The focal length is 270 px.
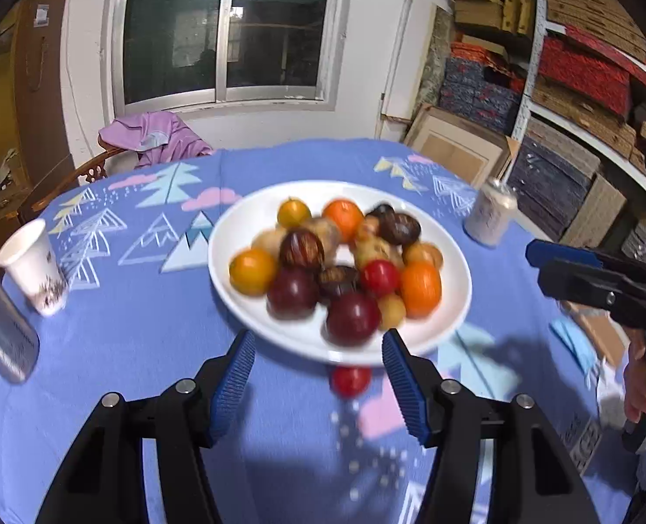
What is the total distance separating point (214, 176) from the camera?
1.294 feet

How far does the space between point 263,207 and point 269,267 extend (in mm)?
118

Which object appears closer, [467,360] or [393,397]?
[393,397]

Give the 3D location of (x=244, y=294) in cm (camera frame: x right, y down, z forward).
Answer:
(-6.4, 2.6, 21.2)

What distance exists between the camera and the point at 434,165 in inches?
22.12

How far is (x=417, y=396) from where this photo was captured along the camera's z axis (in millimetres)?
74

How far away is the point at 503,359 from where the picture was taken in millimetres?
208

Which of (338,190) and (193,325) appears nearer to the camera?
(193,325)

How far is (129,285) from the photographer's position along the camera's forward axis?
8.73 inches

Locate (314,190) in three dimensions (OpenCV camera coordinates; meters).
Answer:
(-0.011, -0.093, 0.340)

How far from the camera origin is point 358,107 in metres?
1.316

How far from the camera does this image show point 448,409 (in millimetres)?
66

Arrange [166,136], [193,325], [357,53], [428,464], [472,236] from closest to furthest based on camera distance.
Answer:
1. [428,464]
2. [193,325]
3. [472,236]
4. [166,136]
5. [357,53]

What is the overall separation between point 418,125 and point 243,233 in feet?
4.911

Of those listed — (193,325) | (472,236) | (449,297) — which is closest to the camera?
(193,325)

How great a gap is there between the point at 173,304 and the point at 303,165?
0.339 m

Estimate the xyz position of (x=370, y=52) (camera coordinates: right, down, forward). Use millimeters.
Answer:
(261, -1120, 1098)

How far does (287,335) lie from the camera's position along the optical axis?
19.2 centimetres

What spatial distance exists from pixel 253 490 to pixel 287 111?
4.661 ft

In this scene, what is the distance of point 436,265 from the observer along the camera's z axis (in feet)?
0.791

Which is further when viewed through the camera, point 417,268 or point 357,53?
point 357,53

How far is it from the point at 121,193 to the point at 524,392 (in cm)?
59.6

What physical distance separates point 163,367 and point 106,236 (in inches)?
8.87
